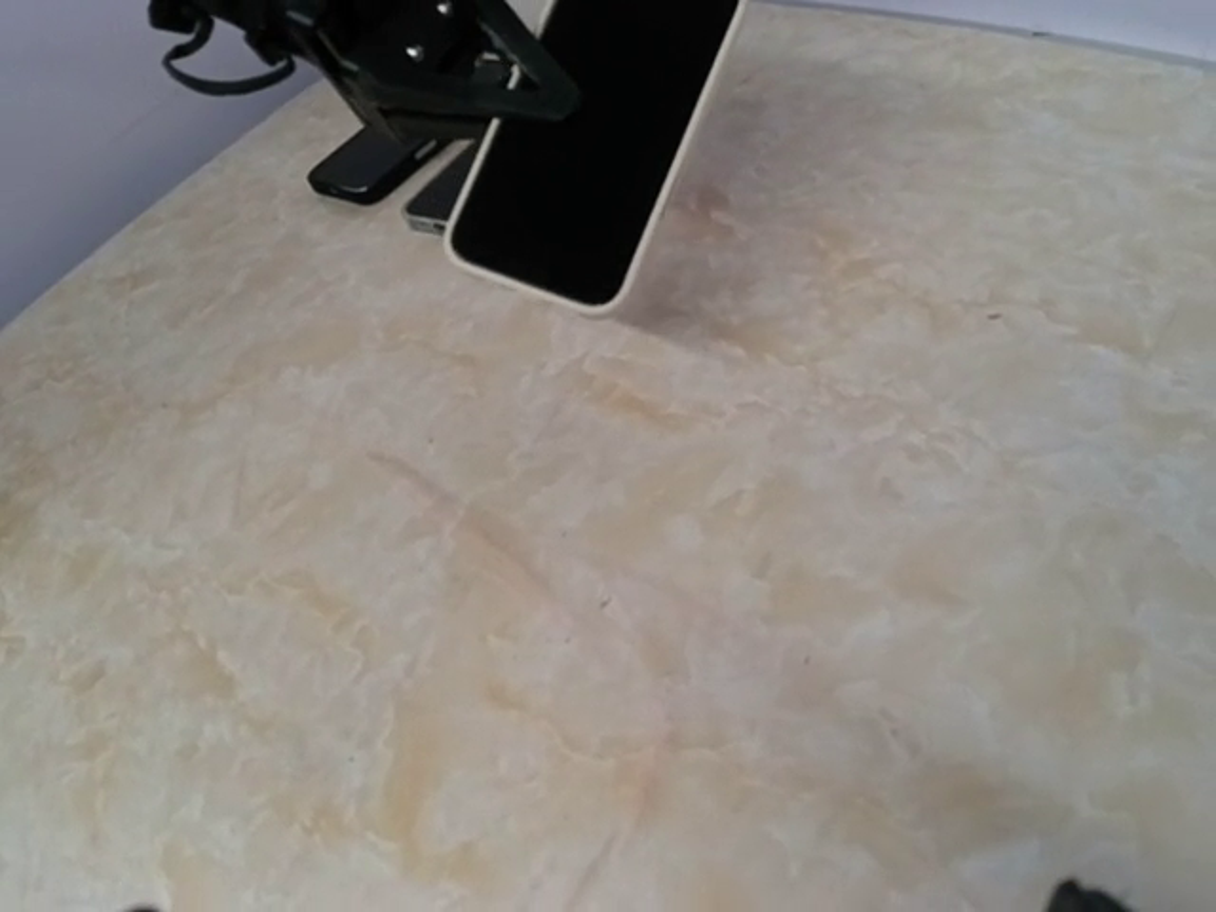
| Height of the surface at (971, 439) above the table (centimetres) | 0.0 |
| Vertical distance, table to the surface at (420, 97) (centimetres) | 12.6 |
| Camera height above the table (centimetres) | 26.7 |
